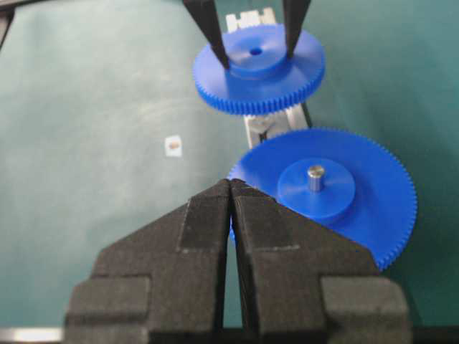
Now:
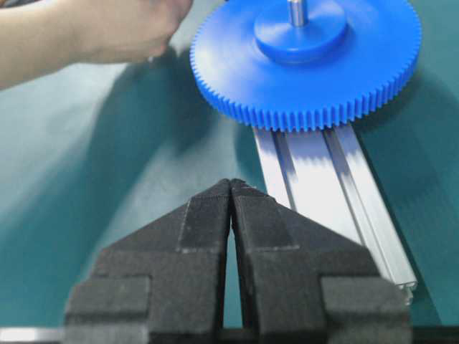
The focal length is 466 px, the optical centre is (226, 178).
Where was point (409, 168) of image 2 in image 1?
hidden
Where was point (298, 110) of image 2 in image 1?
hidden
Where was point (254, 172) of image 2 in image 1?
hidden
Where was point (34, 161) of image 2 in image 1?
[76, 274]
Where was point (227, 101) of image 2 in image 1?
hidden
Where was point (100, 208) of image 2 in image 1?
hidden
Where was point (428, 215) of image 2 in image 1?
out of view
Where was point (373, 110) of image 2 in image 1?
hidden
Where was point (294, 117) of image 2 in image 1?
hidden
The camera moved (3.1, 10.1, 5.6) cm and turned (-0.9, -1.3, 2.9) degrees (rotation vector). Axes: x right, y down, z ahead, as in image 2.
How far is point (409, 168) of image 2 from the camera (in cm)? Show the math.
Match in image 1: hidden, so can't triangulate
Estimated depth ≈ 29.8 cm
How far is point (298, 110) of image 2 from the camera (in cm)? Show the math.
Match in image 1: hidden, so can't triangulate
Estimated depth ≈ 27.7 cm
